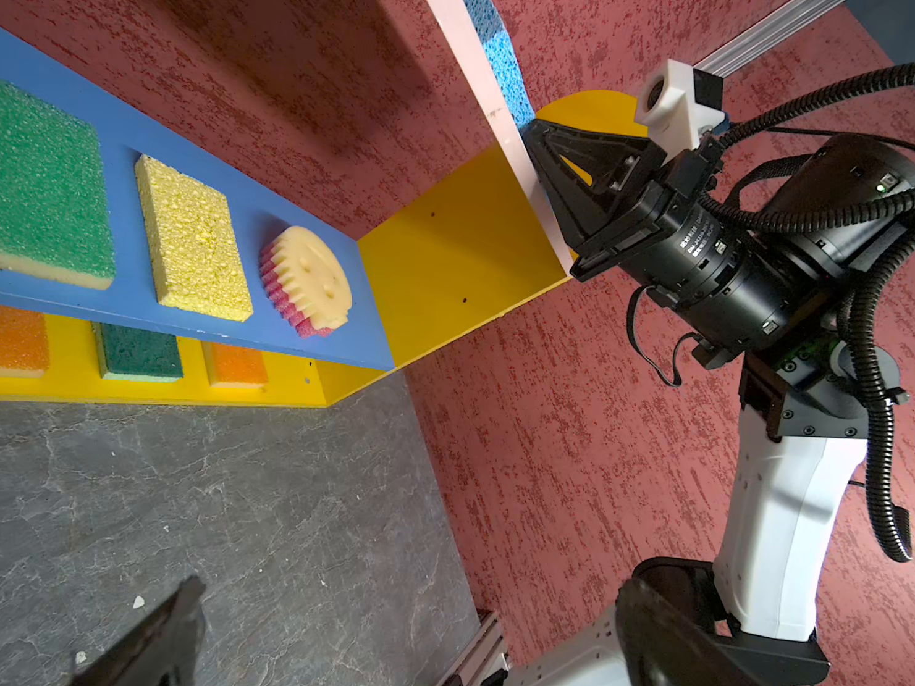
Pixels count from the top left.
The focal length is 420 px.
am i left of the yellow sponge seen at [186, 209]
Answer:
no
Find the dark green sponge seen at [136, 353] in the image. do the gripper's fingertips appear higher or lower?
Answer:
The gripper's fingertips are lower in the image.
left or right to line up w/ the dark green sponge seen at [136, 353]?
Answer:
left
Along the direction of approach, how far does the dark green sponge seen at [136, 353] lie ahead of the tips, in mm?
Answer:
About 305mm along the axis.
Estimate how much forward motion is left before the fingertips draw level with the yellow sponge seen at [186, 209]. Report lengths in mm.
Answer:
Approximately 304mm.
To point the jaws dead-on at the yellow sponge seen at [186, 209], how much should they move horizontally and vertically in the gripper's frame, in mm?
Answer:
You'd move 181mm left and 43mm up.
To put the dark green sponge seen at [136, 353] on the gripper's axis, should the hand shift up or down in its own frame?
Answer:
Shift down.
